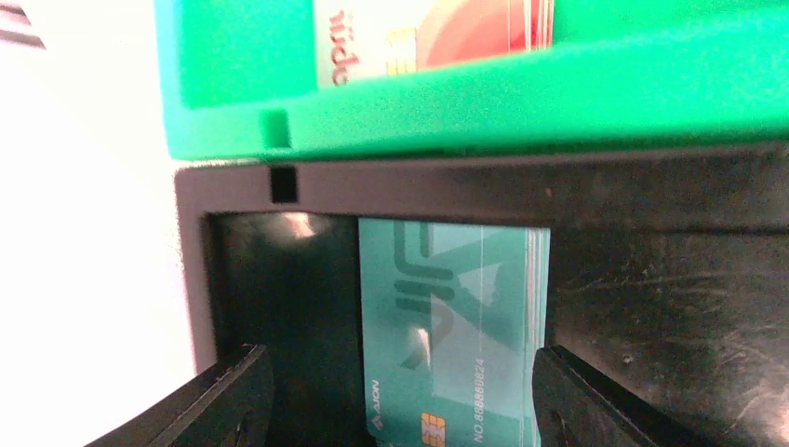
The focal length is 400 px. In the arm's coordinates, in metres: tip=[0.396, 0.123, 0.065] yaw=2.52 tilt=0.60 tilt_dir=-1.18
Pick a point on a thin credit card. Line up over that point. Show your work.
Thin credit card: at (453, 286)
Spot straight below the gripper: (451, 328)
Gap right in the image ~ 0.001 m
Gap up in the image ~ 0.013 m
Image right, in the arm's axes = (cos(yaw), sin(yaw)) = (cos(2.52), sin(2.52)) = (-0.813, 0.582)
Image up, in the arm's axes = (-sin(yaw), cos(yaw)) = (-0.582, -0.813)
Move = gap right * image right + gap up * image up = 0.001 * (-0.813, 0.582) + 0.013 * (-0.582, -0.813) = (-0.008, -0.010) m
New position = tip + move = (0.396, 0.123) + (-0.008, -0.010) = (0.388, 0.113) m
Distance to move = sqrt((-0.008)**2 + (-0.010)**2) = 0.013 m
Lined up before the move (within 0.02 m)? 0.013 < 0.02, so yes
